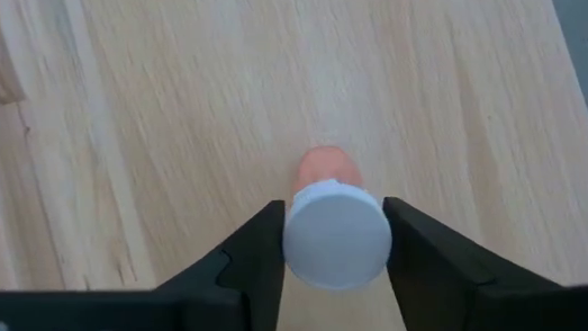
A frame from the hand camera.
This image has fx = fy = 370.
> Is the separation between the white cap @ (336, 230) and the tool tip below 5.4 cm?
Yes
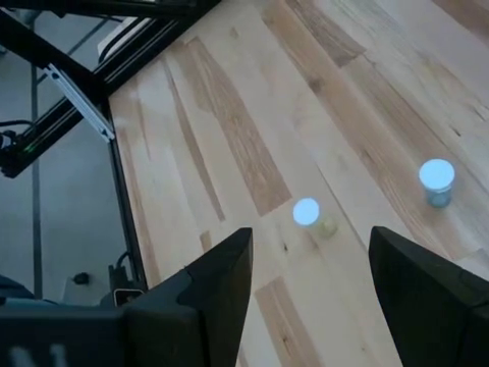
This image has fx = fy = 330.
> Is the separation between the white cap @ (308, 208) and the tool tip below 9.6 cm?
No
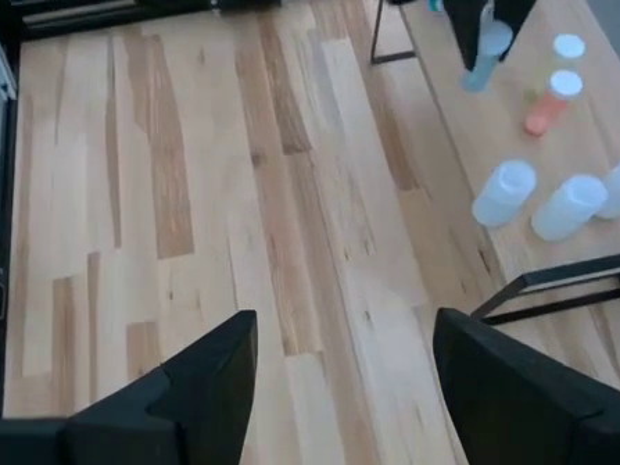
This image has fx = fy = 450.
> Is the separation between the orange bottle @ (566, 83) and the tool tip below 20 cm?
No
